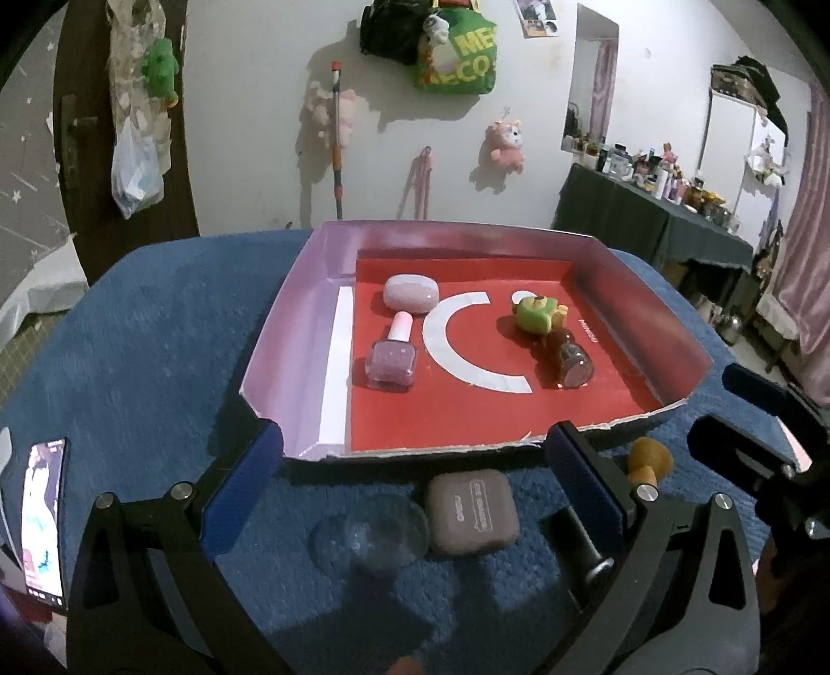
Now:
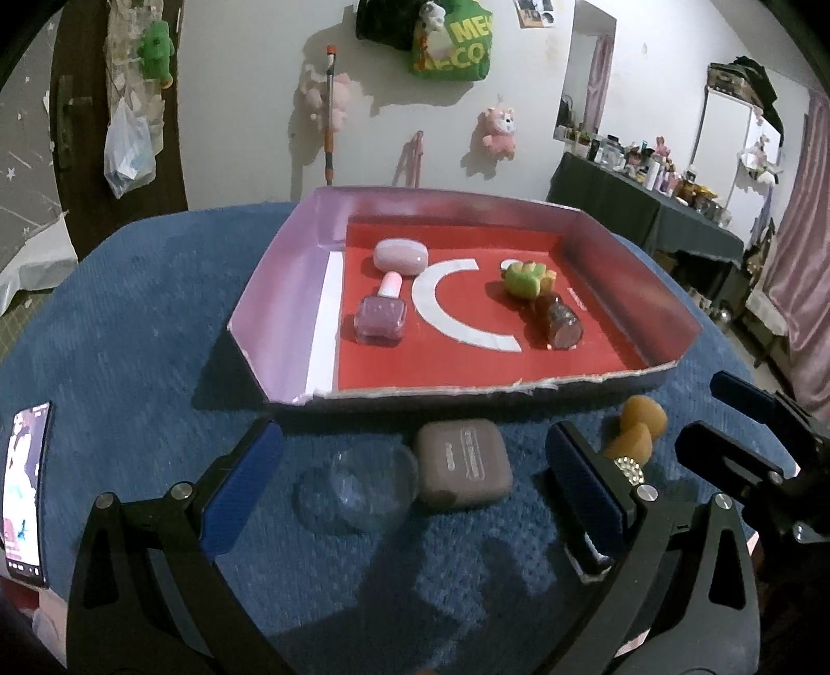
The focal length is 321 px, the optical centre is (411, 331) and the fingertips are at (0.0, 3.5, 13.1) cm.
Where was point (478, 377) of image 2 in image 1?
[488, 425]
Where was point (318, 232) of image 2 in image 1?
[328, 266]
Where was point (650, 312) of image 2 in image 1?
[662, 343]
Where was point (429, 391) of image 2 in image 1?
[439, 449]
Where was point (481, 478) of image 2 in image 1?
[489, 529]
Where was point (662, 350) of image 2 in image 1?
[673, 384]
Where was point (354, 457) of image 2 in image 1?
[367, 507]
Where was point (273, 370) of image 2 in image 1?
[286, 421]
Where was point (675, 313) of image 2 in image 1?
[687, 344]
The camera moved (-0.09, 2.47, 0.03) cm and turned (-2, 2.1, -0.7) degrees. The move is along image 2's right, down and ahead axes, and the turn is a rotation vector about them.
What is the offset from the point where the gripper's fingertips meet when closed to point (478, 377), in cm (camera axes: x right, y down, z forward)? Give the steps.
Match in image 1: (488, 425)
Lens distortion: too large to triangulate
Estimated depth ≈ 21.4 cm
Right of the camera = (x − centre x) × depth / focal length = (478 − 411) × 21.4 / 321 = 4.5 cm
Down from the camera = (y − centre y) × depth / focal length = (377 − 331) × 21.4 / 321 = 3.1 cm
Offset = (right, down, depth) − fingertips = (4.5, 3.1, 21.4) − (0.0, 3.5, 13.1) = (4.5, -0.4, 8.3) cm
Between the fingers? no
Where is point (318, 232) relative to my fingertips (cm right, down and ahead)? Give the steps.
Match in image 1: (328, 266)
Lens distortion: too large to triangulate
Estimated depth ≈ 32.5 cm
Right of the camera ≈ -10.1 cm
Down from the camera ≈ -10.8 cm
Offset = (right, down, depth) − fingertips = (-10.1, -10.8, 32.5) − (0.0, 3.5, 13.1) = (-10.1, -14.3, 19.4) cm
Between the fingers? no
